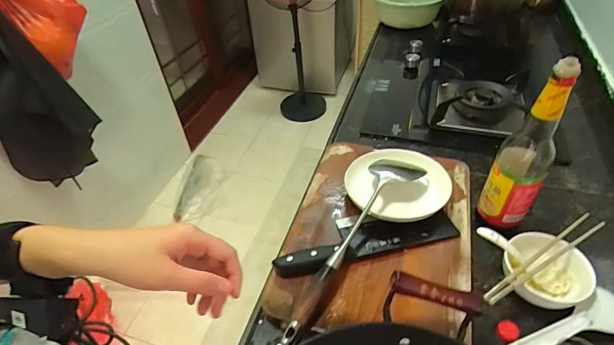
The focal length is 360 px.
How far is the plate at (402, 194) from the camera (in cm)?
61.8
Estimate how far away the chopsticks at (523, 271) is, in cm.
49.7
